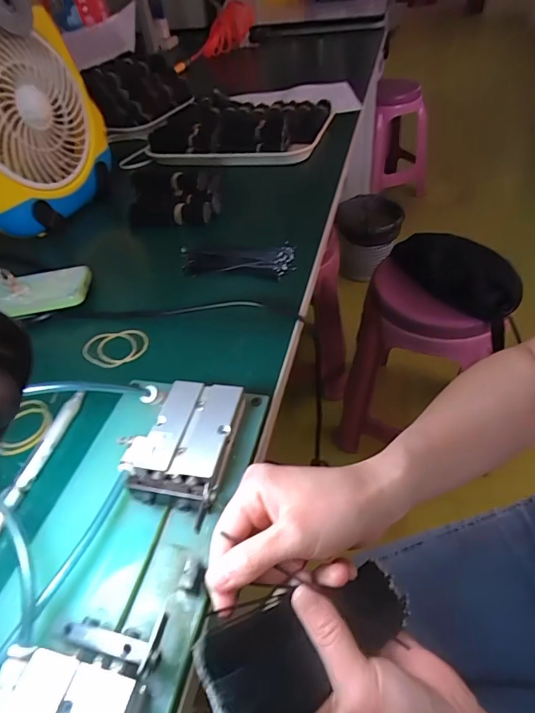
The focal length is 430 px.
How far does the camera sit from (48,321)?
449 mm

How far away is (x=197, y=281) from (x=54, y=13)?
1.21 metres

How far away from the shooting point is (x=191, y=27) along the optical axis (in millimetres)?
1604

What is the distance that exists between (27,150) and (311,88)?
0.68m

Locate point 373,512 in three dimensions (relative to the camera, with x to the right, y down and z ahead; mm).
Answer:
(60, 87, 240)

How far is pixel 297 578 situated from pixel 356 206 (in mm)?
1576

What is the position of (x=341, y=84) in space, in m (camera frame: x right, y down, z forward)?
(0.168, -0.619, 0.974)

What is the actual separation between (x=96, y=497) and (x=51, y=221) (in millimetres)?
443

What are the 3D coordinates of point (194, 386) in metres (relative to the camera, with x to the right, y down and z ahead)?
(-0.055, 0.023, 0.321)

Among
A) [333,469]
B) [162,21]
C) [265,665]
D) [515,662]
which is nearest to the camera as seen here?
[265,665]

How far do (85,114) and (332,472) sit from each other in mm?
626

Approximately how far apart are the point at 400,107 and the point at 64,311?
73.23 inches

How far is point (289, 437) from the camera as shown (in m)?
1.19

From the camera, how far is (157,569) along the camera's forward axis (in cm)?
24.9

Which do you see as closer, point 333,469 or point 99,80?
point 333,469

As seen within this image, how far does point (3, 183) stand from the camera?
0.52 metres

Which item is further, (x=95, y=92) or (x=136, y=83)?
(x=136, y=83)

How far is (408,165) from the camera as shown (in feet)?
6.94

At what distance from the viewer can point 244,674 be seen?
211 millimetres

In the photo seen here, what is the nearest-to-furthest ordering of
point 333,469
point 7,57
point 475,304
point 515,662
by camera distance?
point 333,469 < point 515,662 < point 7,57 < point 475,304

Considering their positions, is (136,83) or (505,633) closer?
(505,633)

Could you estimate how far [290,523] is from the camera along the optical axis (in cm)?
22.4

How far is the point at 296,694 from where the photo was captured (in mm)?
210
